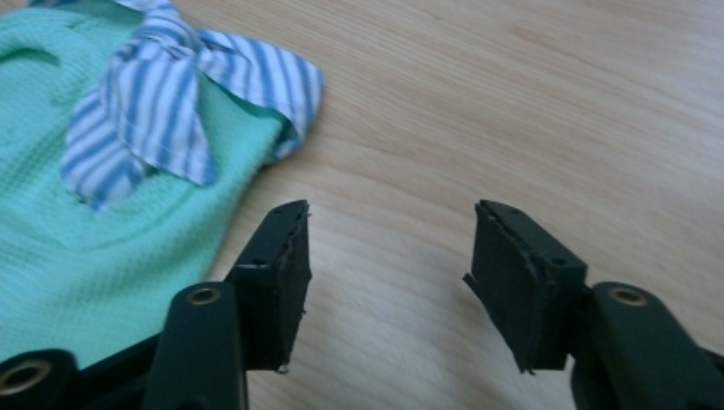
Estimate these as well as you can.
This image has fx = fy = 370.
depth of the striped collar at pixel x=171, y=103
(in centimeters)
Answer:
about 13.0 centimeters
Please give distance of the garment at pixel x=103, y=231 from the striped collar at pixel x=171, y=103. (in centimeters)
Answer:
about 5.0 centimeters
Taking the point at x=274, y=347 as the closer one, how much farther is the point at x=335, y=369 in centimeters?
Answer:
about 3.4 centimeters
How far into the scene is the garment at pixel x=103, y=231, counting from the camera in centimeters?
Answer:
about 12.6 centimeters
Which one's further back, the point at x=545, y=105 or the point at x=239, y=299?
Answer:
the point at x=545, y=105
